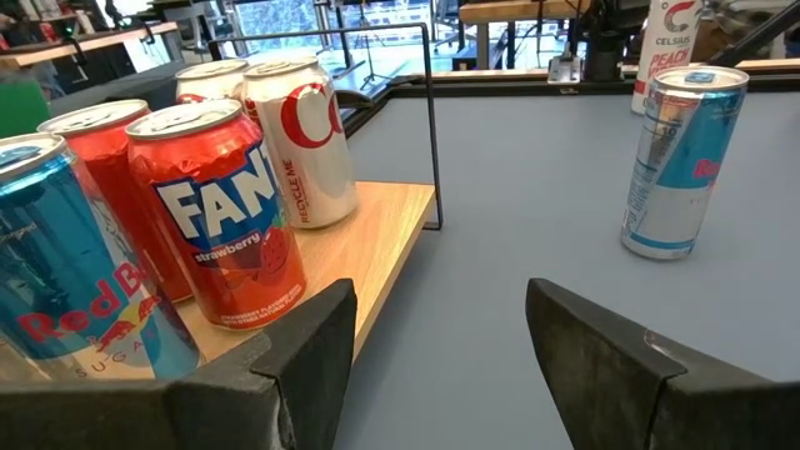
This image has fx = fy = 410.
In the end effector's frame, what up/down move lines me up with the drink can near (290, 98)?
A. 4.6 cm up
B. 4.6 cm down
A. 4.6 cm up
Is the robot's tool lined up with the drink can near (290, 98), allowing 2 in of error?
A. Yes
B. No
B. No
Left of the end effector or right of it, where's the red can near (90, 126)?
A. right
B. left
B. left
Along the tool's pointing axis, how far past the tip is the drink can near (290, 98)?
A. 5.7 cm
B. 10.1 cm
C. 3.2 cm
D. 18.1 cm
D. 18.1 cm
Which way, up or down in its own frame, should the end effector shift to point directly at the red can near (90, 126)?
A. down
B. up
B. up
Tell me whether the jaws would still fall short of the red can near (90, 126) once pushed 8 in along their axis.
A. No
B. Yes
A. No
